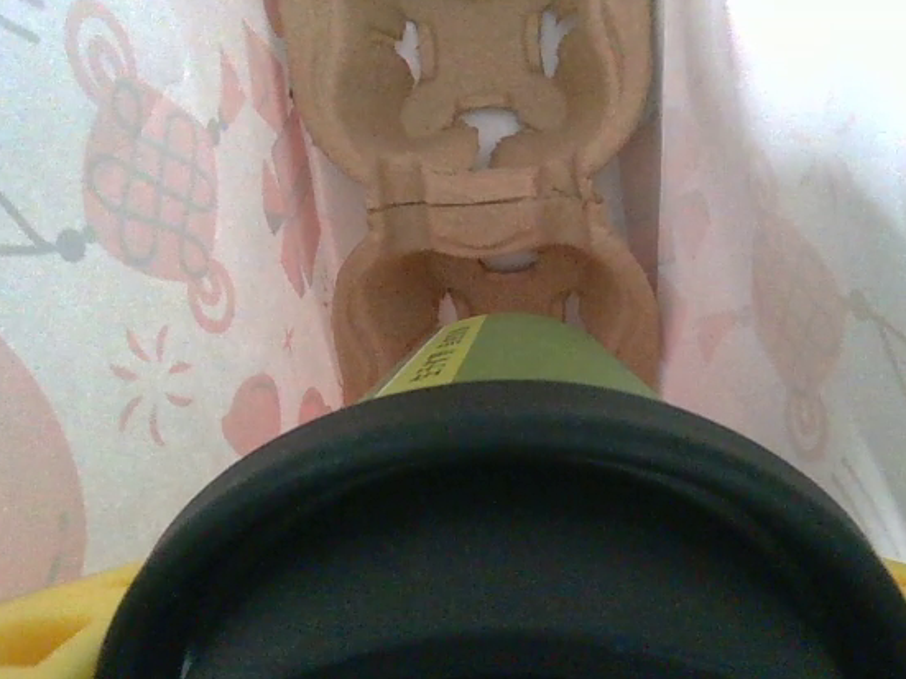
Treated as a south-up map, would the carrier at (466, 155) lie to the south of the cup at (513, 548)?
Yes
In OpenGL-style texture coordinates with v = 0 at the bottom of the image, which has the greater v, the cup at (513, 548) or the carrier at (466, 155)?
The carrier
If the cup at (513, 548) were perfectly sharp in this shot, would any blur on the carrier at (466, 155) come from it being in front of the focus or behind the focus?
Behind the focus
